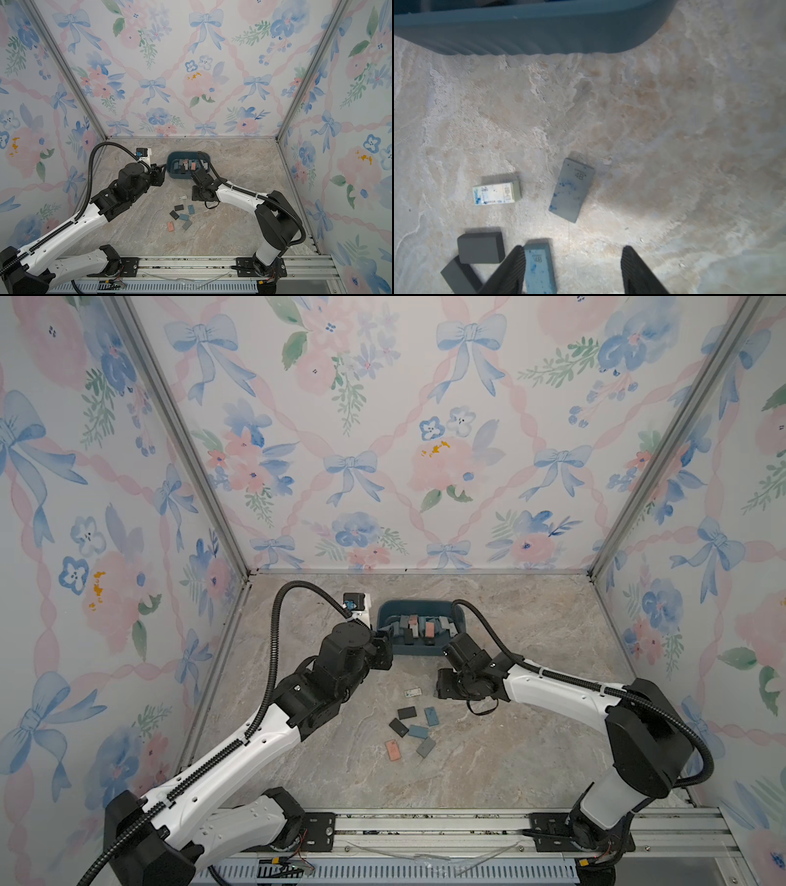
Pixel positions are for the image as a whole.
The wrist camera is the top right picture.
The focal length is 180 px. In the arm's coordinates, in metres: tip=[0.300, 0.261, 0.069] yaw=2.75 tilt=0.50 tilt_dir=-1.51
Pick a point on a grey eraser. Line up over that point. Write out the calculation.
Grey eraser: pixel (571, 190)
Spot straight below the gripper: (590, 219)
Offset right in the image ≈ -0.014 m
Offset up in the image ≈ 0.024 m
Image right, in the arm's axes = (cos(yaw), sin(yaw)) = (cos(2.75), sin(2.75)) = (-0.924, 0.382)
Image up, in the arm's axes = (-sin(yaw), cos(yaw)) = (-0.382, -0.924)
Move = offset right × image right + offset up × image up = -0.014 × (-0.924, 0.382) + 0.024 × (-0.382, -0.924) = (0.004, -0.028) m
Target = tip + move = (0.300, 0.261) + (0.004, -0.028) = (0.304, 0.233) m
Length of the move = √(0.004² + (-0.028)²) = 0.028 m
Lined up already (within 0.02 m)? 0.028 ≥ 0.02, so no
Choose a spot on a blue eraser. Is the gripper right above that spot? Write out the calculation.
Blue eraser: pixel (539, 271)
Spot straight below the gripper: (590, 219)
Offset right in the image ≈ -0.043 m
Offset up in the image ≈ -0.043 m
Image right, in the arm's axes = (cos(yaw), sin(yaw)) = (cos(2.75), sin(2.75)) = (-0.924, 0.382)
Image up, in the arm's axes = (-sin(yaw), cos(yaw)) = (-0.382, -0.924)
Move = offset right × image right + offset up × image up = -0.043 × (-0.924, 0.382) + (-0.043) × (-0.382, -0.924) = (0.056, 0.023) m
Target = tip + move = (0.300, 0.261) + (0.056, 0.023) = (0.356, 0.284) m
Length of the move = √(0.056² + 0.023²) = 0.061 m
Lined up (within 0.02 m)? 0.061 ≥ 0.02, so no
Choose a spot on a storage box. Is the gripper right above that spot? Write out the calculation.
Storage box: pixel (525, 35)
Spot straight below the gripper: (590, 219)
Offset right in the image ≈ -0.033 m
Offset up in the image ≈ 0.118 m
Image right, in the arm's axes = (cos(yaw), sin(yaw)) = (cos(2.75), sin(2.75)) = (-0.924, 0.382)
Image up, in the arm's axes = (-sin(yaw), cos(yaw)) = (-0.382, -0.924)
Move = offset right × image right + offset up × image up = -0.033 × (-0.924, 0.382) + 0.118 × (-0.382, -0.924) = (-0.015, -0.122) m
Target = tip + move = (0.300, 0.261) + (-0.015, -0.122) = (0.285, 0.139) m
Length of the move = √((-0.015)² + (-0.122)²) = 0.123 m
Lined up (within 0.02 m)? 0.123 ≥ 0.02, so no
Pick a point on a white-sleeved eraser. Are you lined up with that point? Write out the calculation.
White-sleeved eraser: pixel (496, 193)
Spot straight below the gripper: (590, 219)
Offset right in the image ≈ -0.081 m
Offset up in the image ≈ 0.020 m
Image right, in the arm's axes = (cos(yaw), sin(yaw)) = (cos(2.75), sin(2.75)) = (-0.924, 0.382)
Image up, in the arm's axes = (-sin(yaw), cos(yaw)) = (-0.382, -0.924)
Move = offset right × image right + offset up × image up = -0.081 × (-0.924, 0.382) + 0.020 × (-0.382, -0.924) = (0.067, -0.049) m
Target = tip + move = (0.300, 0.261) + (0.067, -0.049) = (0.367, 0.212) m
Length of the move = √(0.067² + (-0.049)²) = 0.083 m
Lined up (within 0.02 m)? 0.083 ≥ 0.02, so no
